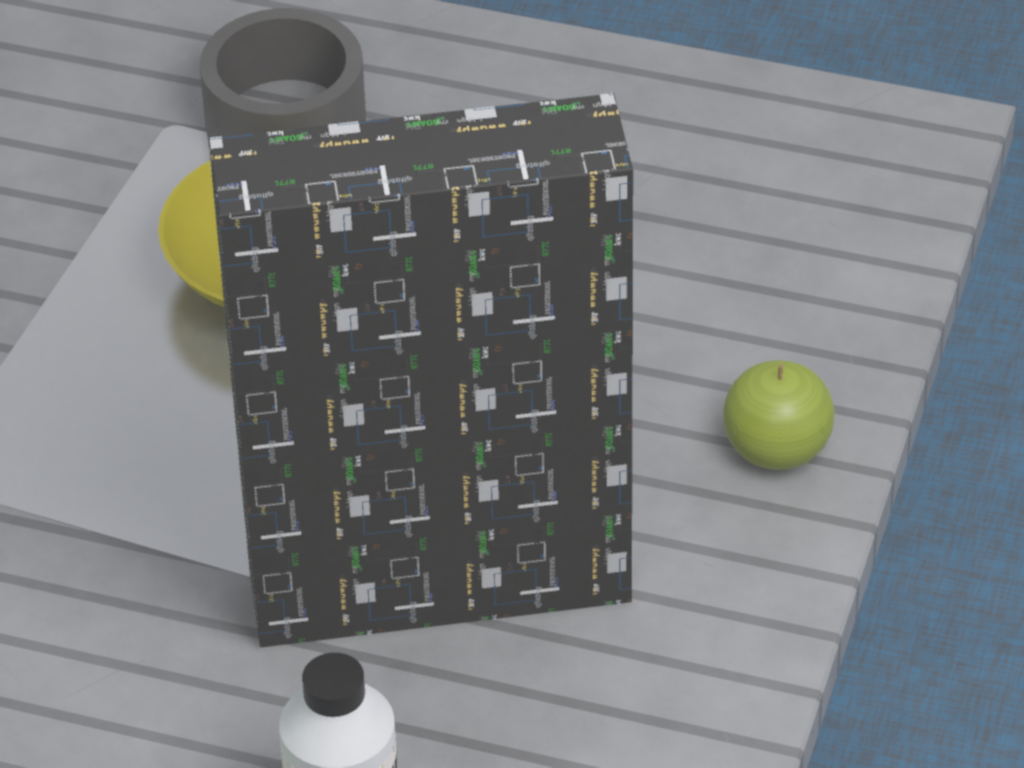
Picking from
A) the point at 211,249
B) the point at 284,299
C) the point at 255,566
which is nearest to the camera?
the point at 284,299

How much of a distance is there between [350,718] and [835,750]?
97.2 cm

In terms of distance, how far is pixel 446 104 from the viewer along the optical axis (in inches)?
95.70

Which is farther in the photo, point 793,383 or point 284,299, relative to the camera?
point 793,383

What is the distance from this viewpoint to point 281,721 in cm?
199.1

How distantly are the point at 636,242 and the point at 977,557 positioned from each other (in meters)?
0.752

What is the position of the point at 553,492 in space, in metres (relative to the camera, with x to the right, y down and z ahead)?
(0.021, 0.055, 2.079)

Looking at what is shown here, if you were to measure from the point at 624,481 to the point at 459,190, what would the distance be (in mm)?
227

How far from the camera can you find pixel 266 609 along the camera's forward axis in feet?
6.922

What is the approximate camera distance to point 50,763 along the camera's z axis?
2.080m

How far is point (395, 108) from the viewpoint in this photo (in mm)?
2429

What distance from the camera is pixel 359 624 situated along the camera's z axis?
212.9cm

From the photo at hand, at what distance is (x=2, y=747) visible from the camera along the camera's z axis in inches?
82.21

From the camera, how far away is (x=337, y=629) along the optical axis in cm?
212.9

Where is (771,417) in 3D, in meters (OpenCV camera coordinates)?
(0.138, 0.018, 2.177)

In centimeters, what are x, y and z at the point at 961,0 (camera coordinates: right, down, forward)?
(38.0, -32.4, 346.0)

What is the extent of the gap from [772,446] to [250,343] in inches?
13.42

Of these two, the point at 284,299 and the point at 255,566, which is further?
the point at 255,566

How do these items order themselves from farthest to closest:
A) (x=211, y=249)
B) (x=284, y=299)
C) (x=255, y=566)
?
(x=211, y=249) > (x=255, y=566) > (x=284, y=299)

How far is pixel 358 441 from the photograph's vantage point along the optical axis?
203.2 cm

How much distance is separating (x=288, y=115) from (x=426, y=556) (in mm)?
362

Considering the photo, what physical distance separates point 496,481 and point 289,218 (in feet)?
0.712

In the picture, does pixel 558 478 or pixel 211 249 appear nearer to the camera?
pixel 558 478
